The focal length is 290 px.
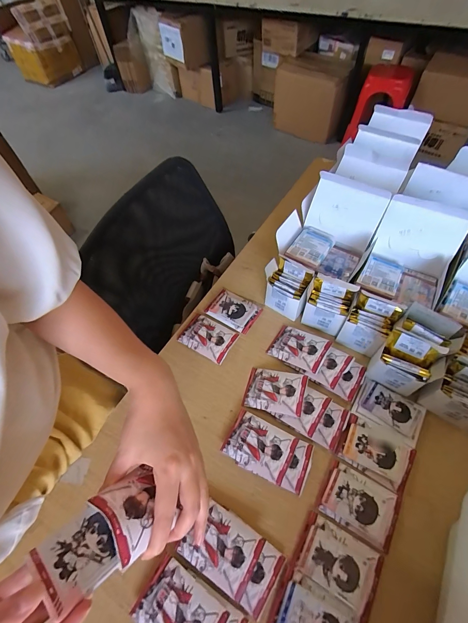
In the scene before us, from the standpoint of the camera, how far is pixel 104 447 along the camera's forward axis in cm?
48.2

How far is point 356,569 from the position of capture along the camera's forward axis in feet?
1.221

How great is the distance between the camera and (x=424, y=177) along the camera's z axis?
58.0 cm

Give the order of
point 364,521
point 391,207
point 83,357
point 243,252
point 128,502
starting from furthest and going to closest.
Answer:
point 243,252 > point 391,207 > point 364,521 > point 83,357 > point 128,502

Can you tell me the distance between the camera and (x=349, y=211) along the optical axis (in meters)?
0.570

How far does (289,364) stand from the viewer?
53.8 cm

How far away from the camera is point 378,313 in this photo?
50.2 centimetres

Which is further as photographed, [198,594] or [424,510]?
[424,510]

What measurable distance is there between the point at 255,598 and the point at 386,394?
34.6 centimetres

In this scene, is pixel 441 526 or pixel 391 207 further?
pixel 391 207

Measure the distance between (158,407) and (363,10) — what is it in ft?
9.468

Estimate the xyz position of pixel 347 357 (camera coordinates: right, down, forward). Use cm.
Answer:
(20.2, 8.1, 51.8)

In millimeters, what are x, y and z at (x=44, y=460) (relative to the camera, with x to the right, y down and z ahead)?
(-234, 184, 359)

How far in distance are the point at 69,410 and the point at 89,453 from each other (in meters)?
0.095

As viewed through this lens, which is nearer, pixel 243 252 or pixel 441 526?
pixel 441 526

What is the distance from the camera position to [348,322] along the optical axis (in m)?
0.510

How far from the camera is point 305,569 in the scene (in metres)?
0.379

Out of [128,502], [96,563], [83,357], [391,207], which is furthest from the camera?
[391,207]

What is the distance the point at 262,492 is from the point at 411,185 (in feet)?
2.127

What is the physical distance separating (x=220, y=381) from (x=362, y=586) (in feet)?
1.097

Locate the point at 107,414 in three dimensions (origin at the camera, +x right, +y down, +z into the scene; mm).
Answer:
(-216, 177, 499)

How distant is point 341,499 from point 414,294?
0.367 meters

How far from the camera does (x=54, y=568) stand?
0.223 metres
